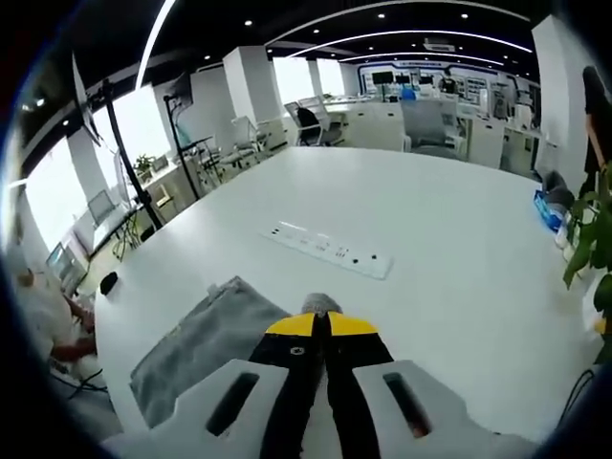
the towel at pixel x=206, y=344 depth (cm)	24.4
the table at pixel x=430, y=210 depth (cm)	40.9
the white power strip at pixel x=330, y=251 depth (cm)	37.4
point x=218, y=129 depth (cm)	403.3
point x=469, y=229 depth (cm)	33.6
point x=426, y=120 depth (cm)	167.6
